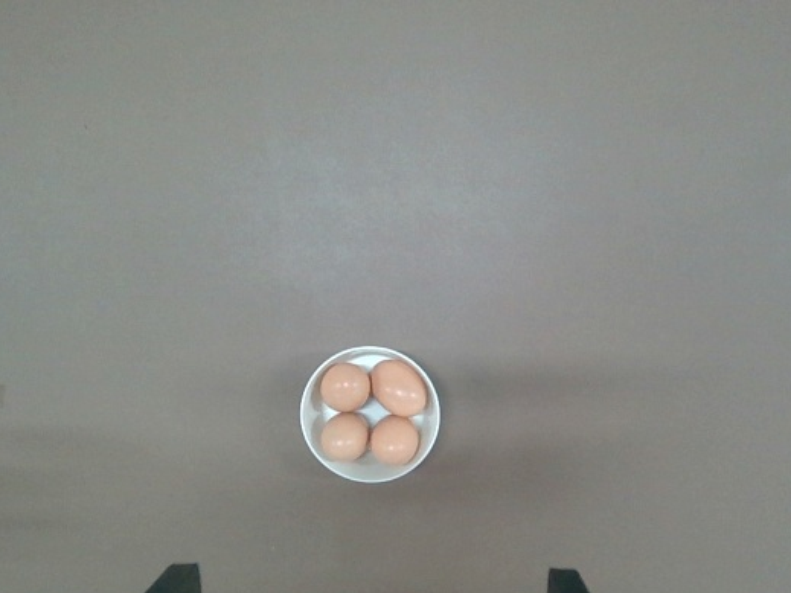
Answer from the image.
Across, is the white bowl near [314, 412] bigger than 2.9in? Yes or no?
yes
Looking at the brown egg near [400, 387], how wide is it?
1.5in
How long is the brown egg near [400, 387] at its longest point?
2.2in
